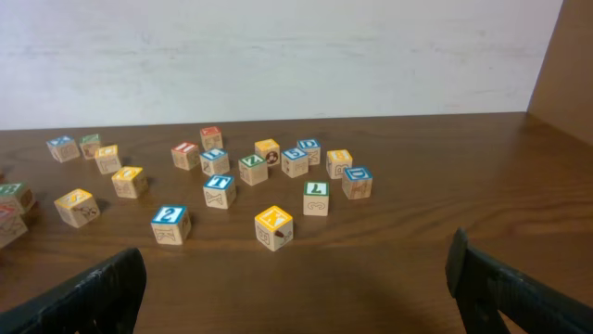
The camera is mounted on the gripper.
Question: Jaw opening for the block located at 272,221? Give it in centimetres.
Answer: 4.6

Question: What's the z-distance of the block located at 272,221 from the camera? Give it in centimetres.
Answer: 31.3

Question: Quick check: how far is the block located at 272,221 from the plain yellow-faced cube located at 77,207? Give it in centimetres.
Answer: 22.9

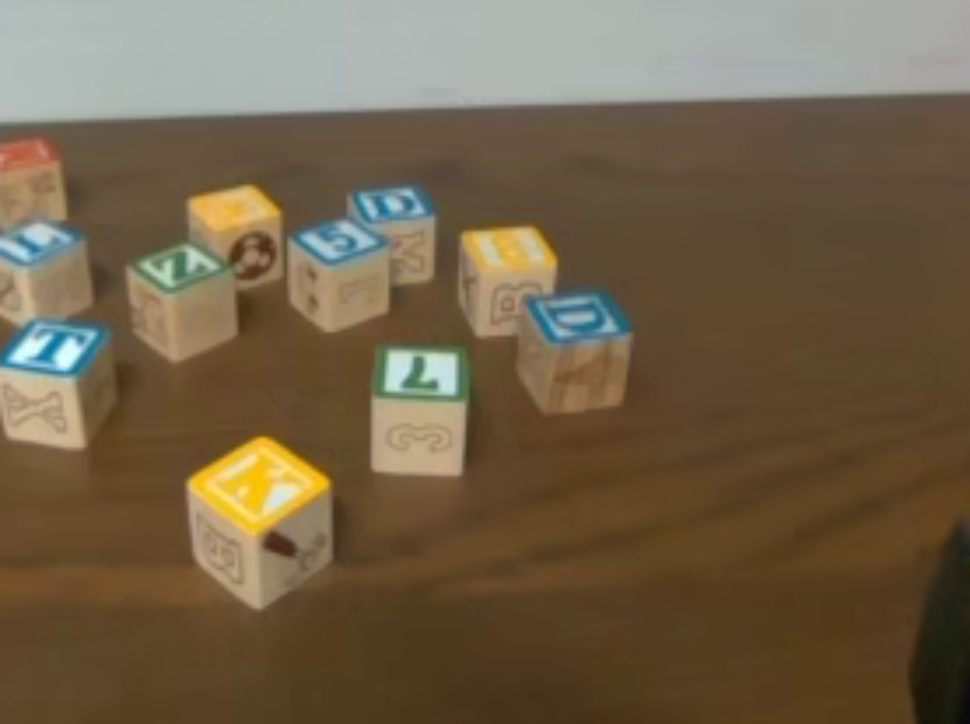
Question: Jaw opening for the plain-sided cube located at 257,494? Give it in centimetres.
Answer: 4.6

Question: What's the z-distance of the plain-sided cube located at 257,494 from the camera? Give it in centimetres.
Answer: 31.4

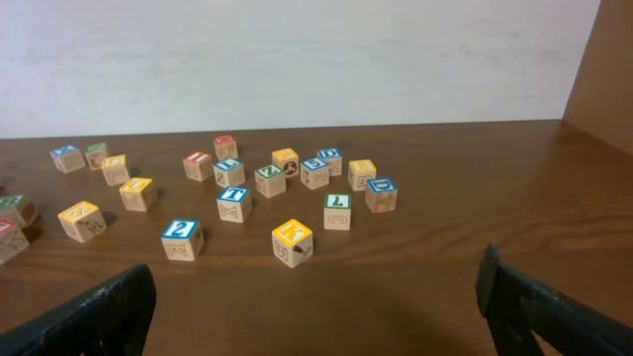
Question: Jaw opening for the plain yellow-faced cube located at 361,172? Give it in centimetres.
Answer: 3.6

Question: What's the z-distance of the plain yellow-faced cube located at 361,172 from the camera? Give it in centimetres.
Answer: 41.9

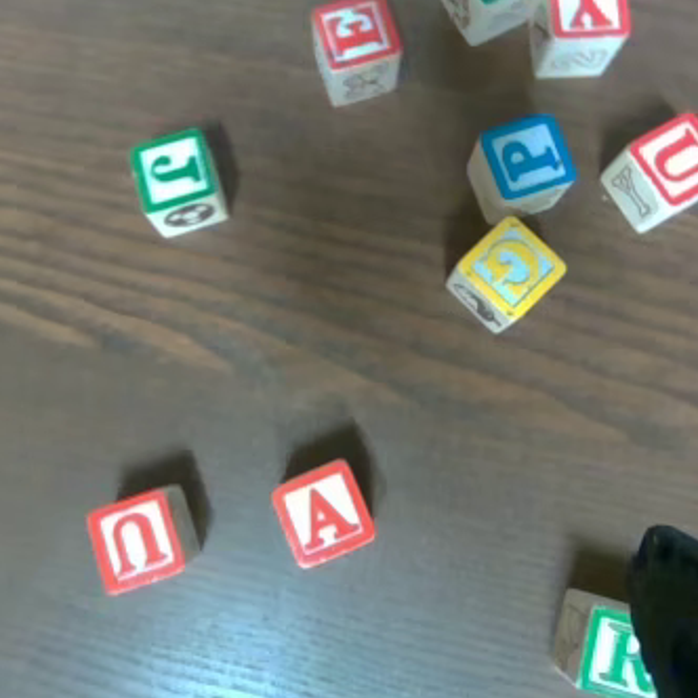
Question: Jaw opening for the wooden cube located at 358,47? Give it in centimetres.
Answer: 3.4

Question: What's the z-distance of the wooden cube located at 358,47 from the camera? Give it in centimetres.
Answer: 27.4

